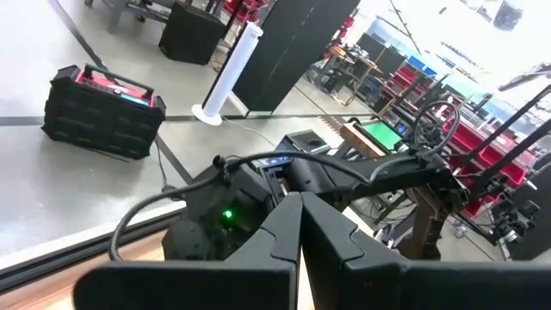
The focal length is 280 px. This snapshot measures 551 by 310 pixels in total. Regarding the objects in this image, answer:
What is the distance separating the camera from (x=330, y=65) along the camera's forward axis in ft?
17.399

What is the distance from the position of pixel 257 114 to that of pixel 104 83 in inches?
83.63

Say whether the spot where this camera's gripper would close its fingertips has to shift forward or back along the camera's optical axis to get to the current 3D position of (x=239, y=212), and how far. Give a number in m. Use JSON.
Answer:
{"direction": "forward", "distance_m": 0.169}

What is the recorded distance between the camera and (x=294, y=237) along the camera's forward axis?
6.9 cm

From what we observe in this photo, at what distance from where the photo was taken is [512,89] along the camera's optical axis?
3998 mm

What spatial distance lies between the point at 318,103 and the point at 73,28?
3.769m

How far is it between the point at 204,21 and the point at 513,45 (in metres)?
4.273

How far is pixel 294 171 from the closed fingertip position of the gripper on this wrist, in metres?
0.229

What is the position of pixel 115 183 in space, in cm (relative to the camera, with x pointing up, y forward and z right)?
(-15.0, 157.7, -92.0)

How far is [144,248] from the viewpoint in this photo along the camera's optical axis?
1.385 ft

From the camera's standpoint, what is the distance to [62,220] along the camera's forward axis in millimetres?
1269

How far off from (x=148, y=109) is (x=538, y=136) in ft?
6.631

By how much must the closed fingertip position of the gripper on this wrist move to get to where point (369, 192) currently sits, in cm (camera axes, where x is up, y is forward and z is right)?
(-2.5, 24.1, 10.6)

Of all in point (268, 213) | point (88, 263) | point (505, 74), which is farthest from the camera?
point (505, 74)

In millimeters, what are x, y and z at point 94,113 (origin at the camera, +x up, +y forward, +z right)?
(245, 1526, -1011)

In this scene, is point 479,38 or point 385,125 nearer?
point 385,125

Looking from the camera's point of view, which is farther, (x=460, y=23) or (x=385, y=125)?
(x=460, y=23)

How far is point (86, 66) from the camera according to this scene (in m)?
1.521

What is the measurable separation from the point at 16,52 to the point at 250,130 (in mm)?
1976

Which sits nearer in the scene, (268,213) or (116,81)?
(268,213)

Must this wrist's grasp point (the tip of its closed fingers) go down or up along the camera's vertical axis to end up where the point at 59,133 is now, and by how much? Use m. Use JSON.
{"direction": "up", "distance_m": 0.152}

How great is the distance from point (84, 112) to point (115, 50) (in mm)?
1683

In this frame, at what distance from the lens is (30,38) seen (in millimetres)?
2223

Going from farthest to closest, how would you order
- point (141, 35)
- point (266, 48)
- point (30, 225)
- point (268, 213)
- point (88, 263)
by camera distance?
point (141, 35) → point (266, 48) → point (30, 225) → point (88, 263) → point (268, 213)

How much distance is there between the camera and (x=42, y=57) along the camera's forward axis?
2113mm

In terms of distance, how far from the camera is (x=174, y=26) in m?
3.204

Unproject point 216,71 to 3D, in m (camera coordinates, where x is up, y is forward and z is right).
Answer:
(1.217, 3.917, -0.856)
